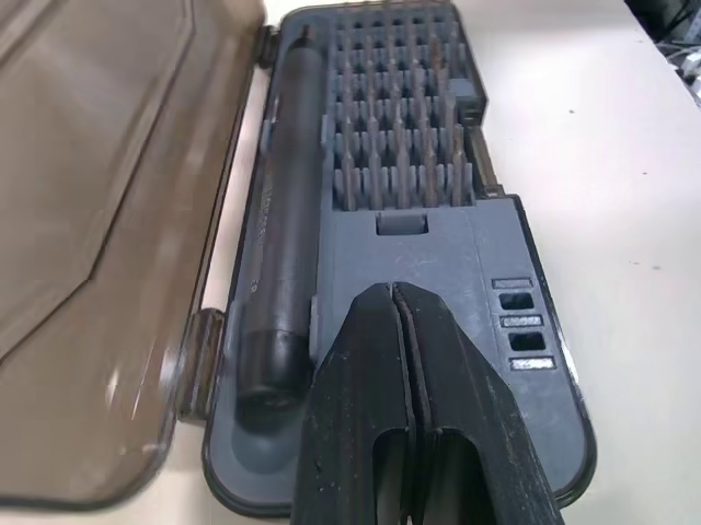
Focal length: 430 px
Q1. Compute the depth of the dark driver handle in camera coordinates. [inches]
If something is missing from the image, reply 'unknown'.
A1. 4.4 in

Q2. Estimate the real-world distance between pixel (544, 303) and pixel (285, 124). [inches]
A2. 3.7 in

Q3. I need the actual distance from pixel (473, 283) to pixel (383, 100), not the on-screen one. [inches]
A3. 3.1 in

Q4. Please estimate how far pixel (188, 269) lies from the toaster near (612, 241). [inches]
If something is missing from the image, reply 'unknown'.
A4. unknown

